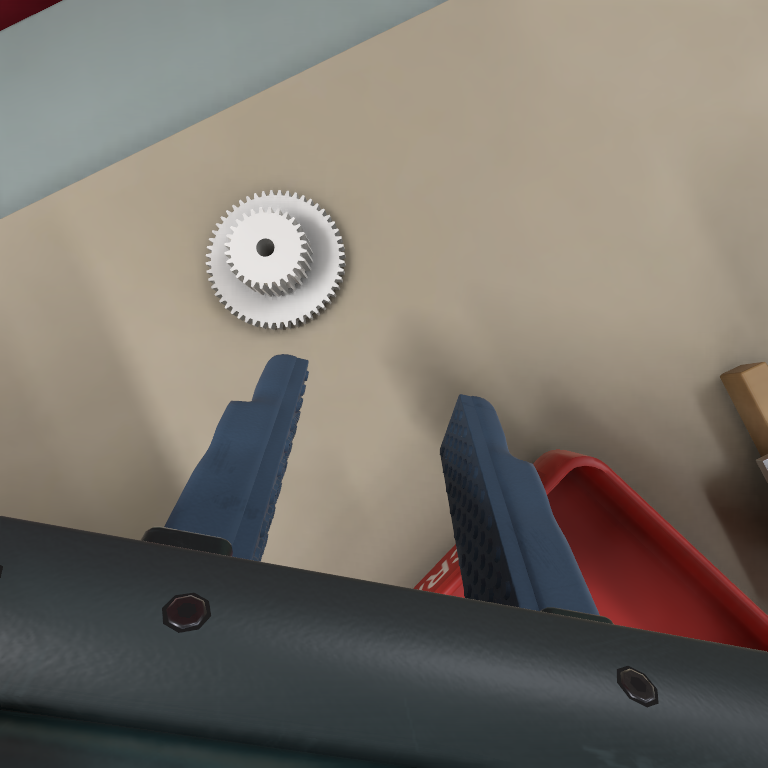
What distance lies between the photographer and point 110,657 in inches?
1.94

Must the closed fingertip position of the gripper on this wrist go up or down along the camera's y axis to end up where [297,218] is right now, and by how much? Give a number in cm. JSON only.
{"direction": "up", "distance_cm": 7.0}

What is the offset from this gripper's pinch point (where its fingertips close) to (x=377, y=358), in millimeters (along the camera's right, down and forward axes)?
(-1, -16, 56)

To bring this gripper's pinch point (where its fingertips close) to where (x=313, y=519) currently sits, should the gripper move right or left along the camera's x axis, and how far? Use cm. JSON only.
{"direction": "left", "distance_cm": 2.5}

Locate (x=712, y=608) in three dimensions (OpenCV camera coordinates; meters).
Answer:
(0.119, 0.081, 0.195)

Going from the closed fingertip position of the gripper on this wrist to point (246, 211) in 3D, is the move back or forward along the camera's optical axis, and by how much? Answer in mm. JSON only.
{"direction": "forward", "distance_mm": 56}

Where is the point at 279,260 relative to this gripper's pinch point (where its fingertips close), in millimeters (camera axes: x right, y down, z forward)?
(-35, -51, 40)

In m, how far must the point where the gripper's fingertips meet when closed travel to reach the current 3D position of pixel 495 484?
0.05

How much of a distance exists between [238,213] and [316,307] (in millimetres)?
48

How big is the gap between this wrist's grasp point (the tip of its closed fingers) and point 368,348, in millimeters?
60

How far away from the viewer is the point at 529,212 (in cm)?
20.9

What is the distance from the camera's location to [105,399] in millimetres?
212

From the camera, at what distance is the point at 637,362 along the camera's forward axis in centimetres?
20.5

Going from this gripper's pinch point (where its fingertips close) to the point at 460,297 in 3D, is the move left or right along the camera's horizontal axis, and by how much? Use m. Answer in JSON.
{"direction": "right", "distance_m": 0.032}

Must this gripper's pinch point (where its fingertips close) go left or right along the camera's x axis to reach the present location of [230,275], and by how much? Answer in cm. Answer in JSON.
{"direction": "left", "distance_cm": 5.7}

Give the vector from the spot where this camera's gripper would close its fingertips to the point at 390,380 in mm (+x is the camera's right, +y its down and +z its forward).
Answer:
(4, -8, 55)

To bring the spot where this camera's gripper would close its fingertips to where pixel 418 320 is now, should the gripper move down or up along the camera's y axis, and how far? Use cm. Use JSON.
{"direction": "up", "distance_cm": 3.1}

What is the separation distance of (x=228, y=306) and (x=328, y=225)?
4.9 centimetres

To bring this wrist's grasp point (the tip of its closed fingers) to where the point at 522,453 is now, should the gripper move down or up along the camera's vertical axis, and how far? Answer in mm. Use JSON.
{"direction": "down", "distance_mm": 20}
